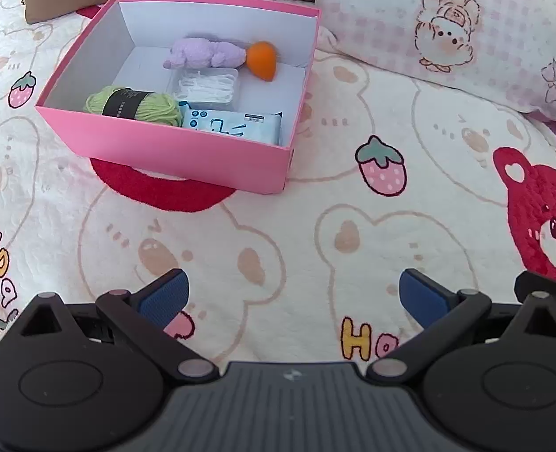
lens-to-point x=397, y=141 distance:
397mm
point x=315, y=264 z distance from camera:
343mm
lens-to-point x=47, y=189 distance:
350mm
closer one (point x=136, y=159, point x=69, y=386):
point x=69, y=386
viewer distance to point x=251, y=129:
364mm
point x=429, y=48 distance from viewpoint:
393mm
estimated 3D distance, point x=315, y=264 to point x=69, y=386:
303mm
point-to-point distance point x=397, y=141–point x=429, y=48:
160mm
